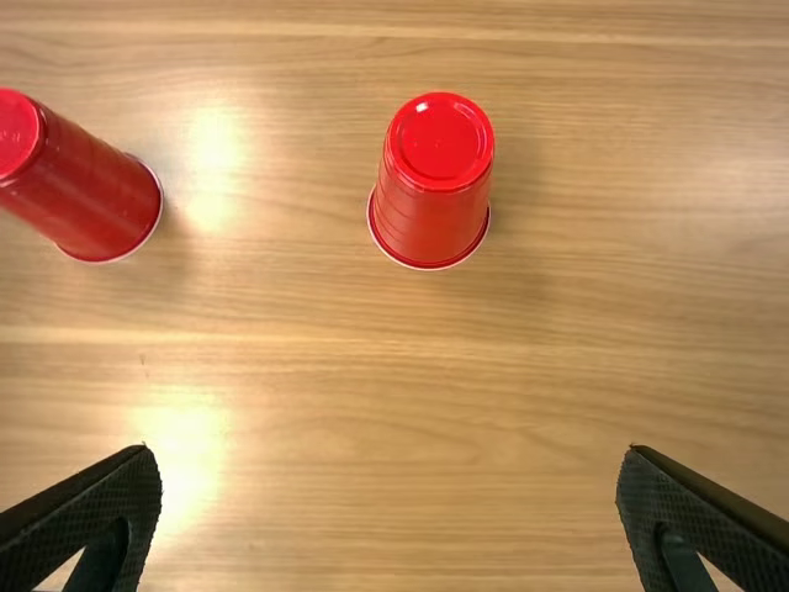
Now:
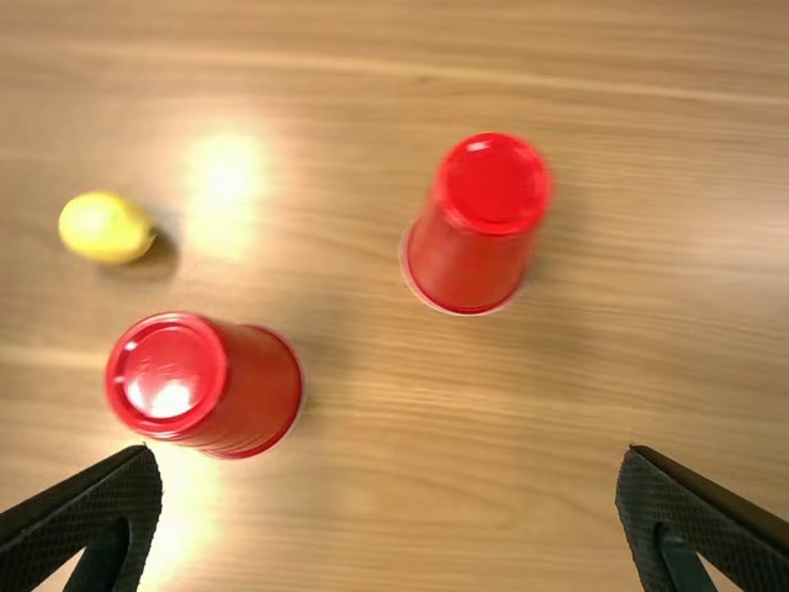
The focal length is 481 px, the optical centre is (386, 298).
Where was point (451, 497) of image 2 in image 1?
[424, 438]
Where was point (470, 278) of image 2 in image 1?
[428, 233]
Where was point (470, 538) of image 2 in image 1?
[443, 473]
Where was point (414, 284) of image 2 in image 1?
[380, 243]
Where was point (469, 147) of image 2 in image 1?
[417, 107]
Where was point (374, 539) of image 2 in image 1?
[355, 479]
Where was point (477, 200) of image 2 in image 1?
[425, 159]
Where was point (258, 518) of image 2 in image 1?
[249, 467]
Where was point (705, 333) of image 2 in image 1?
[656, 273]
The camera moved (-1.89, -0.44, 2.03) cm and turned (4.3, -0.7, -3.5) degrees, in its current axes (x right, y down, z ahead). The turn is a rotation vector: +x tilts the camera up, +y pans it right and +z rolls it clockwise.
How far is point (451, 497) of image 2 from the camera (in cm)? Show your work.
In image 1: (424, 438)
Lens distortion: small
Without the rotation = (424, 438) rotated by (-4.3, 0.7, 3.5) degrees = (421, 481)
Disparity in x = 421 − 451 = -30 px
Pixels from centre = 421 − 386 = 35 px
Depth = (focal length × move right − pixels from centre × move ahead) / disparity = (481 × (-1.89) − 35 × 2.03) / (-30) = (-909.09 − 71.05) / (-30) = -980.14 / (-30) = 32.7 cm
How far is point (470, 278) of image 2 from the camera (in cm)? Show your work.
In image 1: (428, 233)
Lens distortion: small
Without the rotation = (428, 233) rotated by (-4.3, 0.7, 3.5) degrees = (436, 272)
Disparity in x = 436 − 470 = -34 px
Pixels from centre = 436 − 386 = 50 px
Depth = (focal length × move right − pixels from centre × move ahead) / disparity = (481 × (-1.89) − 50 × 2.03) / (-34) = (-909.09 − 101.5) / (-34) = -1010.59 / (-34) = 29.7 cm
